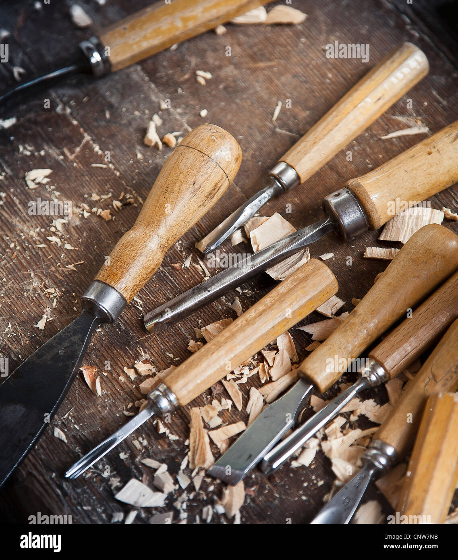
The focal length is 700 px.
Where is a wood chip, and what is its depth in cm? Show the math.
Pixel: (409, 222)
Edges: (378, 237), (440, 210)
Span in pixels = sqrt((440 - 378)^2 + (237 - 210)^2) = 68 px
Physical span: about 4.7 cm
Distance = focal length * physical span / span in pixels = 700 * 4.7 / 68 = 48.4 cm
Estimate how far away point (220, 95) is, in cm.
54.5
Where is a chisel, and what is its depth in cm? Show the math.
Pixel: (229, 348)
Edges: (65, 476), (330, 272)
Span in pixels = sqrt((330 - 65)^2 + (476 - 272)^2) = 334 px
Physical span: about 20.2 cm
Distance = focal length * physical span / span in pixels = 700 * 20.2 / 334 = 42.3 cm
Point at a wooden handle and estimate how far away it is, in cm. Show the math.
Pixel: (173, 205)
Edges: (114, 287), (226, 133)
Span in pixels = sqrt((226 - 114)^2 + (287 - 133)^2) = 190 px
Physical span: about 12.0 cm
Distance = focal length * physical span / span in pixels = 700 * 12.0 / 190 = 44.2 cm
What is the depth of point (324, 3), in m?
0.58
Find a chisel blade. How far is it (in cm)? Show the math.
Pixel: (261, 435)
Edges: (219, 479), (309, 383)
Span in pixels = sqrt((309 - 219)^2 + (479 - 383)^2) = 132 px
Physical span: about 7.7 cm
Distance = focal length * physical span / span in pixels = 700 * 7.7 / 132 = 40.8 cm
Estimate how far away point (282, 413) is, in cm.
41.7
